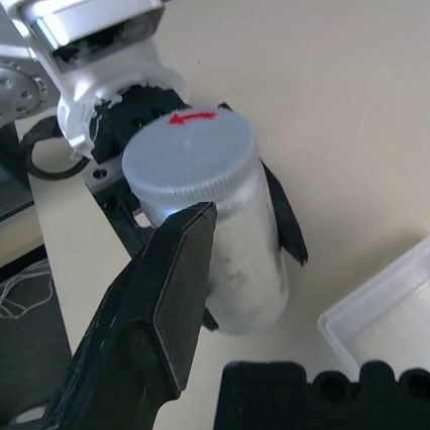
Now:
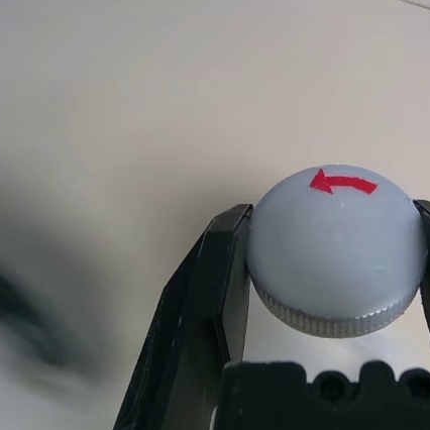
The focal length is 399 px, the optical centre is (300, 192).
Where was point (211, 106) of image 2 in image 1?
[413, 116]
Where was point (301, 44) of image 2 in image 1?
out of view
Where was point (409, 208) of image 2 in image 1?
moved
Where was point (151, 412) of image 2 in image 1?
on the gripper
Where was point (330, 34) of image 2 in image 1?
out of view
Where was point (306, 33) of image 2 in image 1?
out of view
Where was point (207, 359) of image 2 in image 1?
on the gripper
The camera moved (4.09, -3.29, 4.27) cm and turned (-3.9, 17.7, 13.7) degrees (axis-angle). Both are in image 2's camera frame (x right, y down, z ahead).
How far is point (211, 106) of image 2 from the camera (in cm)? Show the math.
Same point in image 1: (413, 116)
Lens distortion: small
Without the rotation = (413, 116) rotated by (3.9, -17.7, -13.7) degrees = (265, 80)
Parallax in x = 265 − 211 = 54 px
Pixels from centre = 265 − 300 = -35 px
Depth = (focal length × move right − pixels from centre × move ahead) ÷ parallax = (399 × 4.09 − (-35) × 4.27) ÷ 54 = (1631.91 − (-149.45)) ÷ 54 = 1781.36 ÷ 54 = 33.0 cm
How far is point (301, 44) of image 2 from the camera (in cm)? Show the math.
Same point in image 1: out of view, so can't triangulate
Depth by eye ≈ 36.6 cm
